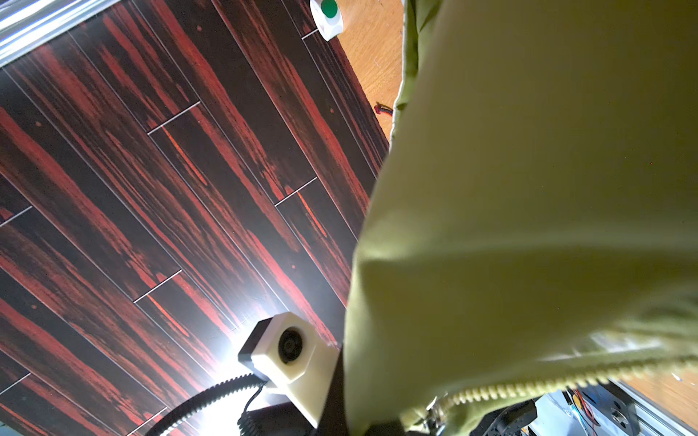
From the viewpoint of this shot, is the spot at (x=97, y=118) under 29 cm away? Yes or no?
no

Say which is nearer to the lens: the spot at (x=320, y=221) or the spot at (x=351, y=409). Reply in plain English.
Closer: the spot at (x=351, y=409)

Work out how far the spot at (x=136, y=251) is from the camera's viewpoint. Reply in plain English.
The depth is 48.6 cm.

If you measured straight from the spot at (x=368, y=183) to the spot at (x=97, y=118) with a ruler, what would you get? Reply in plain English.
That's roughly 51.7 cm.

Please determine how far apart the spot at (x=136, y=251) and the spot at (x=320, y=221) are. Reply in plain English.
About 36.9 cm.

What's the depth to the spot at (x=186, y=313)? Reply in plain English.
Looks like 53.3 cm.

